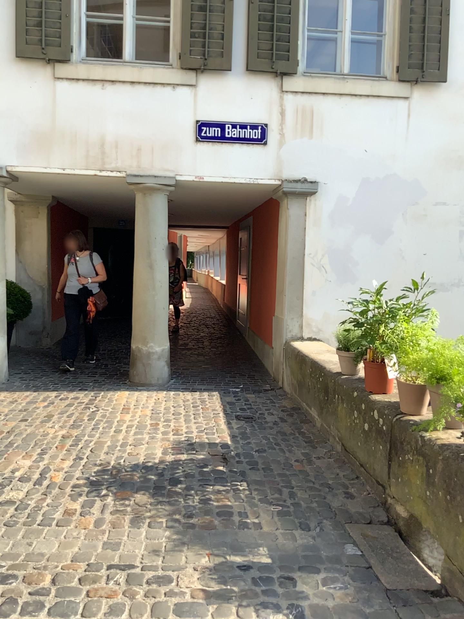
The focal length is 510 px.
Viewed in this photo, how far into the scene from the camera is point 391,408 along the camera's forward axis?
300 centimetres

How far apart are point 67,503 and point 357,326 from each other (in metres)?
2.11

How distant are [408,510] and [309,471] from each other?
0.85 m

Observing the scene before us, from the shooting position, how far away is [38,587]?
217 cm

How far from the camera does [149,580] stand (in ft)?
7.44

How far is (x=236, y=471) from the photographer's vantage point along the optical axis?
3.49 metres

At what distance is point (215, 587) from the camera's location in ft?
7.39

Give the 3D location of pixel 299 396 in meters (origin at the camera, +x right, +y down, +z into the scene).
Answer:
(0.65, 0.86, 5.00)

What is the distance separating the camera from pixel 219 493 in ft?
10.4

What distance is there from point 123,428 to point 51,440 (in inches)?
23.5

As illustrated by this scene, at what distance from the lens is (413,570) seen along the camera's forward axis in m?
2.50

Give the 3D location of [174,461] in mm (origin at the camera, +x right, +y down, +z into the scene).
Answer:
(-412, 1075, 3590)

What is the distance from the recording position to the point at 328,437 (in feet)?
13.5

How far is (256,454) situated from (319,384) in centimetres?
89

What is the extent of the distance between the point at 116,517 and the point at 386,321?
6.66ft

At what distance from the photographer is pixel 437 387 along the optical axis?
2746 millimetres

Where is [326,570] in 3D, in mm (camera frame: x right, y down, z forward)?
(441, 1241, 2430)
